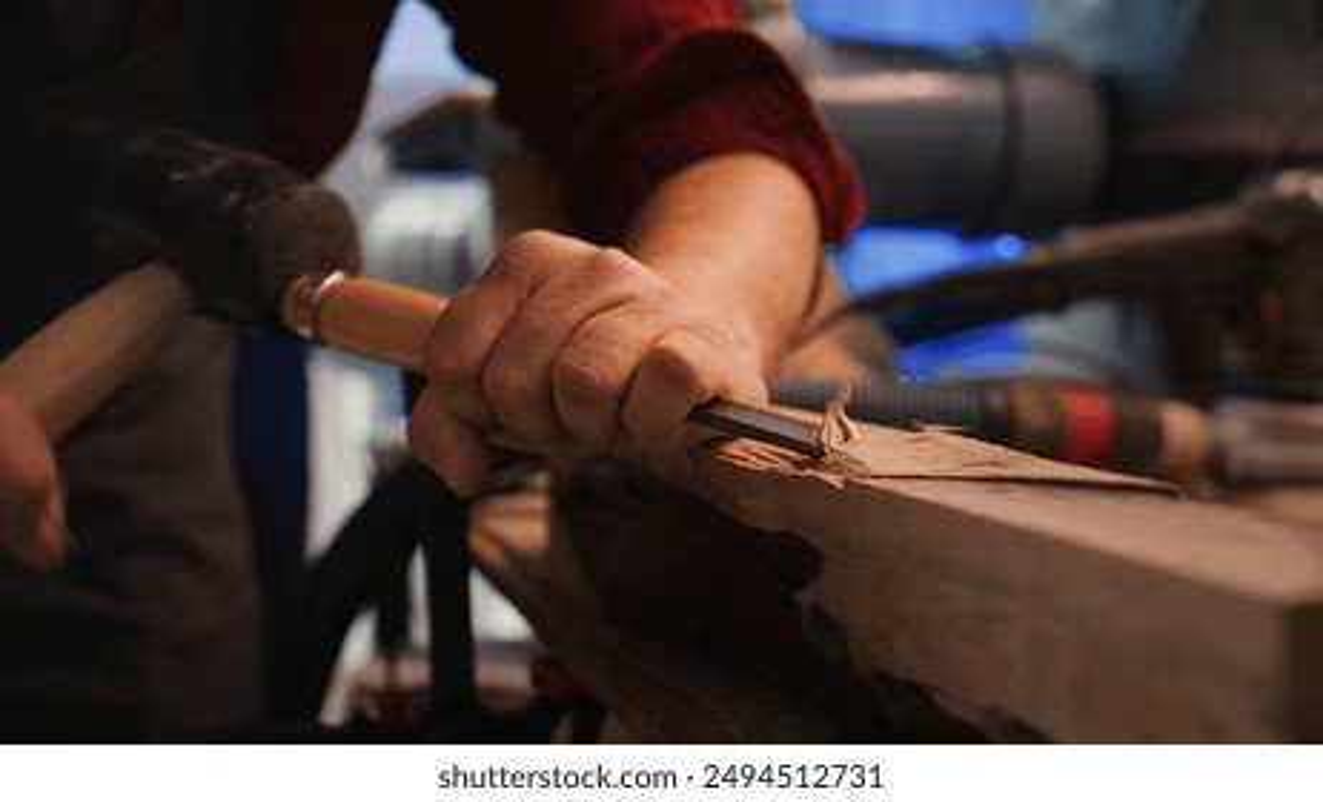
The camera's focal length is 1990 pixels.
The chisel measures 0.035 m across.
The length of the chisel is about 0.258 m.
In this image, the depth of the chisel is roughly 0.911 m.
